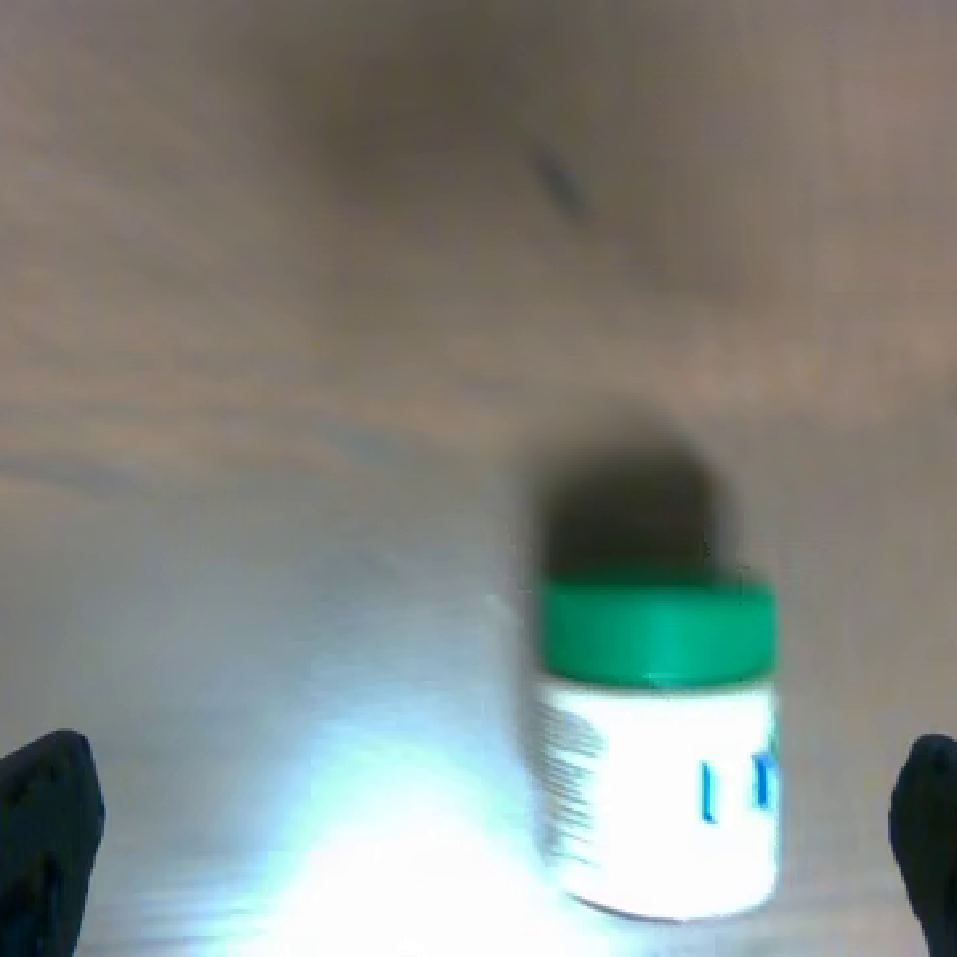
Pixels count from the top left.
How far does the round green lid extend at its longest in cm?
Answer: 6.0 cm
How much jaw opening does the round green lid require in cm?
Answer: 2.6 cm
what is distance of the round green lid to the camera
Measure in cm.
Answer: 20.8 cm
